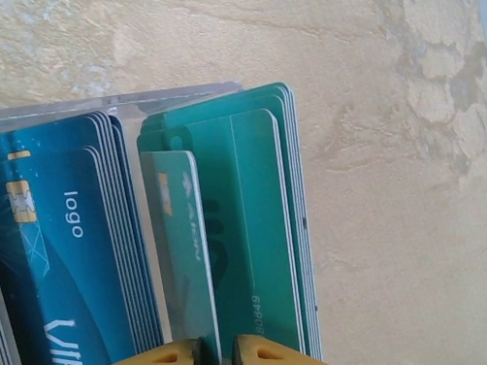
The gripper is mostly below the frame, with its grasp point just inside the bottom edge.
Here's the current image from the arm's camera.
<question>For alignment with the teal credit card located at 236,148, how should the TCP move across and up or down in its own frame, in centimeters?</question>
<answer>To line the gripper up with the teal credit card located at 236,148 in its own frame, it should move 0.4 cm to the right and 4.5 cm up.</answer>
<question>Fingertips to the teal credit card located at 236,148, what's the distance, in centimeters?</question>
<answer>About 5.1 cm from the teal credit card located at 236,148.</answer>
